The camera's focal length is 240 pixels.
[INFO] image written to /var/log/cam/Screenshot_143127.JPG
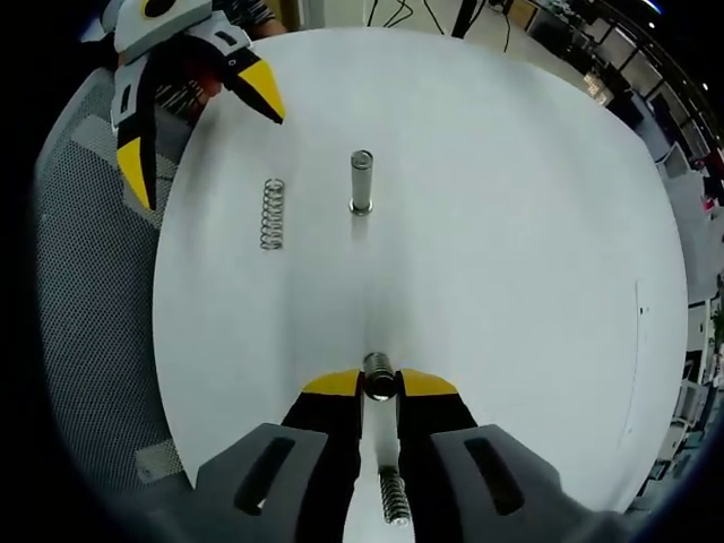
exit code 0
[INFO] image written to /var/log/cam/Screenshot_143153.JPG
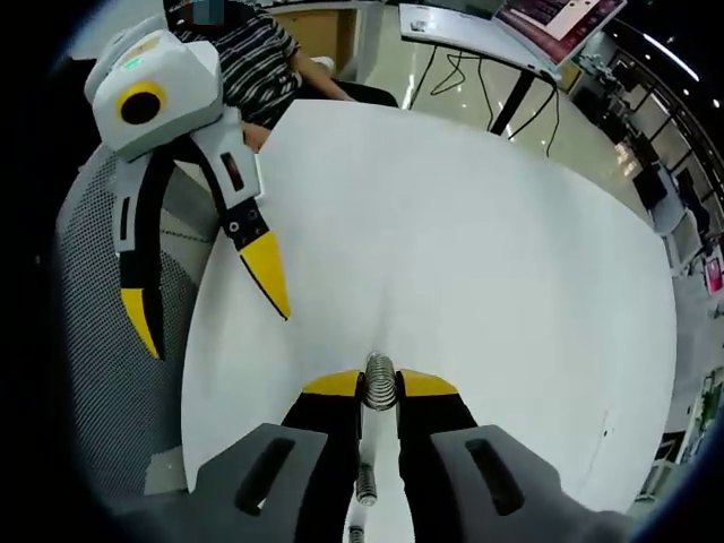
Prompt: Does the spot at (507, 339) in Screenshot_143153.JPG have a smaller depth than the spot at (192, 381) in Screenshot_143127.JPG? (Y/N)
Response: N

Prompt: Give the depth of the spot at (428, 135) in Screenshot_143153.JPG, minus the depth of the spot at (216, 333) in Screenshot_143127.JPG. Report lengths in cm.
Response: 15.6 cm

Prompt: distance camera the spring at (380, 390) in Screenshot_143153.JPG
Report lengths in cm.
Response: 10.3 cm

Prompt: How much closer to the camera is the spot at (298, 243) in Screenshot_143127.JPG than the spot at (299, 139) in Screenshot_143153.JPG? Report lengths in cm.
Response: 12.2 cm

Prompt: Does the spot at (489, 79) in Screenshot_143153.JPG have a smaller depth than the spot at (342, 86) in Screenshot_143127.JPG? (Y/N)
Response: N

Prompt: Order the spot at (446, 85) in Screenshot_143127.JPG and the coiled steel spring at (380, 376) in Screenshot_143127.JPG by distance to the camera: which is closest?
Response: The coiled steel spring at (380, 376) in Screenshot_143127.JPG

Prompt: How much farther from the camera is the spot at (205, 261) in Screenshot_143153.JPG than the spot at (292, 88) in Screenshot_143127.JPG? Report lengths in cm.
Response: 5.1 cm

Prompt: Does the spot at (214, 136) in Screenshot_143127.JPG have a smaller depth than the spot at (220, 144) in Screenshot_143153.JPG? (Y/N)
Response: N

